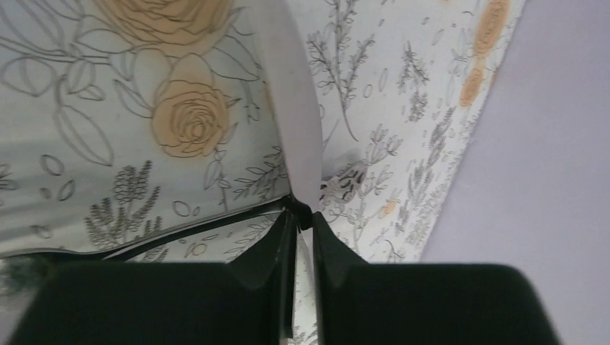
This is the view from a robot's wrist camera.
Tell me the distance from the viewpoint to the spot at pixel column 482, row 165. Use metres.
0.26 metres
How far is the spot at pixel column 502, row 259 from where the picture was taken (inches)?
10 inches
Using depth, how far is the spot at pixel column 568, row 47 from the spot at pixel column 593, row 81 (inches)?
1 inch
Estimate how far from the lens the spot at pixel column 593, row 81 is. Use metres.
0.20 metres
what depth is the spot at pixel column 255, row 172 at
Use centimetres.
13 centimetres
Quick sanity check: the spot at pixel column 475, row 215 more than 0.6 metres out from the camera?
no
